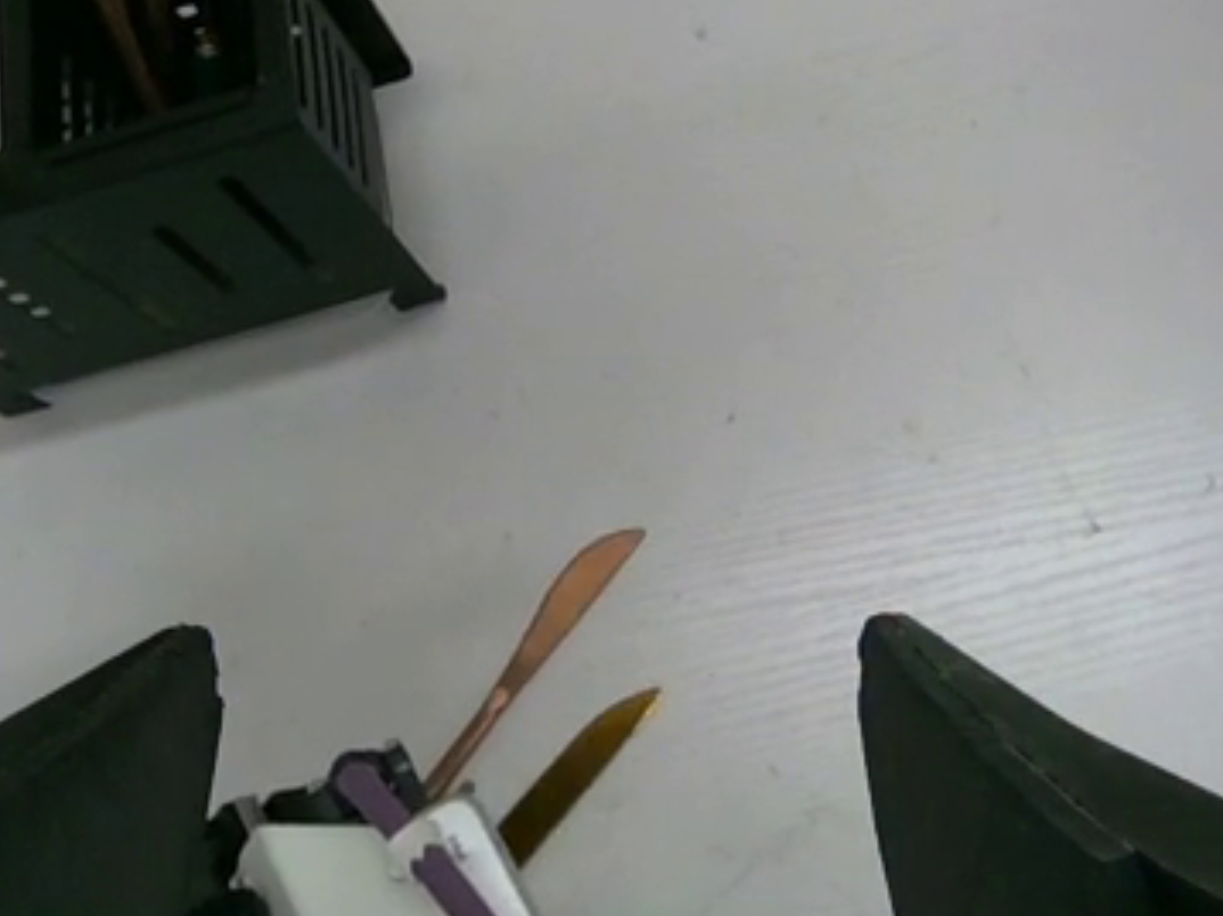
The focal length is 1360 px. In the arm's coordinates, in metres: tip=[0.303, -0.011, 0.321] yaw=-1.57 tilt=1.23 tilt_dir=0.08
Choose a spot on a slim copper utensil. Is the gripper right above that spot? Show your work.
Slim copper utensil: at (596, 565)
Going straight down, the gripper lands at: (799, 846)
Error right in the image ≈ -0.062 m
Error up in the image ≈ 0.094 m
Image right, in the arm's axes = (cos(yaw), sin(yaw)) = (cos(-1.57), sin(-1.57)) = (0.001, -1.000)
Image up, in the arm's axes = (-sin(yaw), cos(yaw)) = (1.000, 0.001)
Move = error right × image right + error up × image up = -0.062 × (0.001, -1.000) + 0.094 × (1.000, 0.001) = (0.094, 0.062) m
Target = tip + move = (0.303, -0.011) + (0.094, 0.062) = (0.397, 0.051) m
Length of the move = √(0.094² + 0.062²) = 0.113 m
Lined up (within 0.02 m)? 0.113 ≥ 0.02, so no
